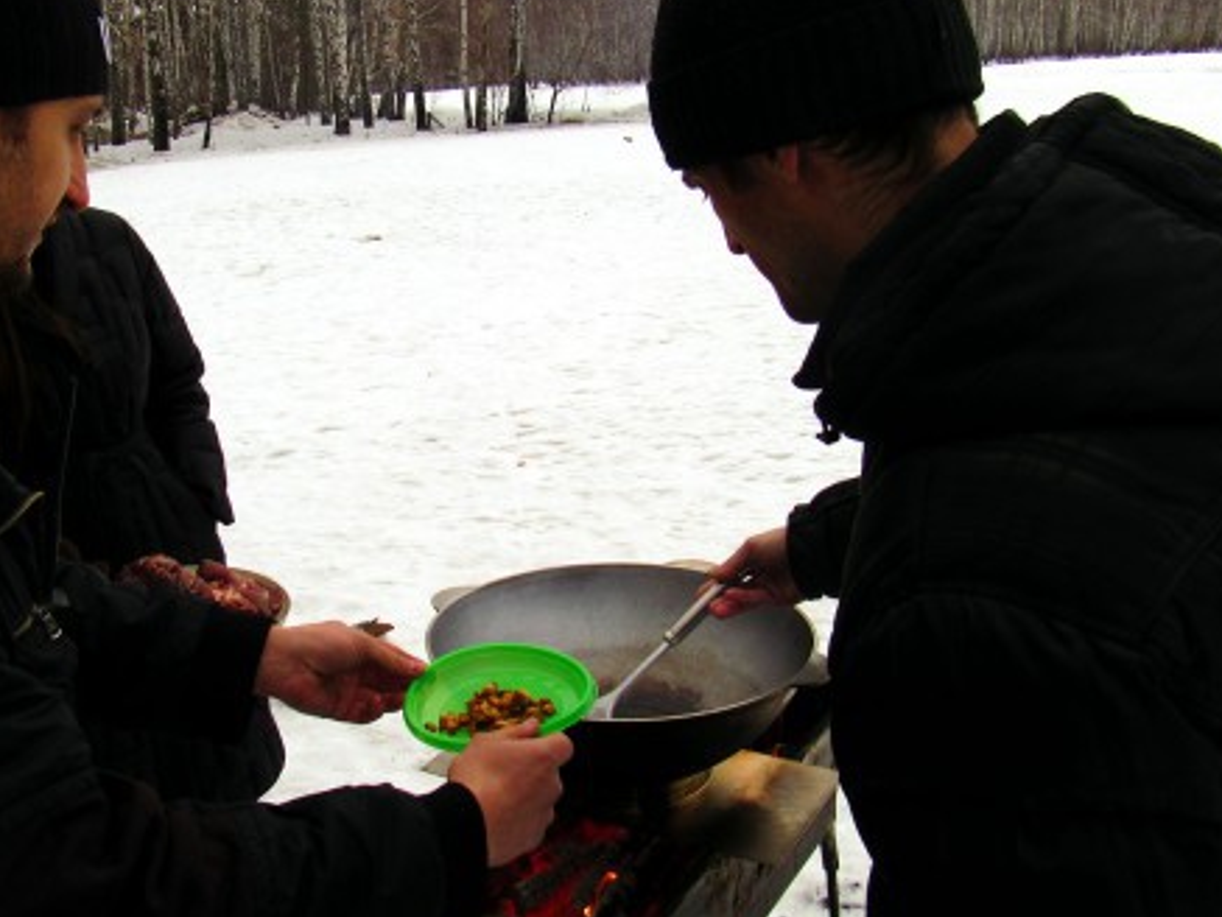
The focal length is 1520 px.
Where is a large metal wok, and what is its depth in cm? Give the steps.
Location: (622, 633)
Edges: (437, 602), (787, 703)
Span in pixels = sqrt((787 - 437)**2 + (703 - 602)**2) = 364 px
Actual span ~ 37.5 cm
Distance = focal length * actual span / span in pixels = 1520 * 37.5 / 364 = 156.6 cm
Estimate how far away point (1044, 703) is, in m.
0.896
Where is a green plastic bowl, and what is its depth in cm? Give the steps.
Location: (501, 672)
Edges: (404, 700), (594, 677)
Span in pixels = sqrt((594 - 404)**2 + (700 - 677)**2) = 191 px
Actual span ~ 18.0 cm
Distance = focal length * actual span / span in pixels = 1520 * 18.0 / 191 = 143.2 cm
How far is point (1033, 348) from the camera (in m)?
0.914
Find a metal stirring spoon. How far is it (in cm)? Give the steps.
Location: (672, 638)
Edges: (591, 717), (756, 568)
Span in pixels = sqrt((756 - 591)**2 + (717 - 568)**2) = 222 px
Actual span ~ 20.6 cm
Distance = focal length * actual span / span in pixels = 1520 * 20.6 / 222 = 141.0 cm
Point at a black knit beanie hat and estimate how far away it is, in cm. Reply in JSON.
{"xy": [803, 23], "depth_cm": 109.3}
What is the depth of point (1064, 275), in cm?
91.9
